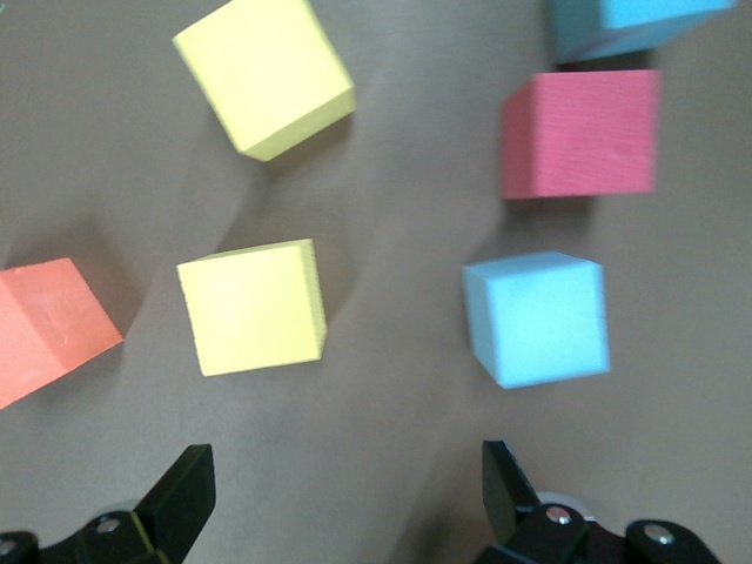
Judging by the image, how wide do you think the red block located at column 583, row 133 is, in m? 0.082
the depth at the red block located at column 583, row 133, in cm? 22.6
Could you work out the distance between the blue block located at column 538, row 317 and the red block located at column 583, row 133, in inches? 3.8
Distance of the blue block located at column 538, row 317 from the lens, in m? 0.242
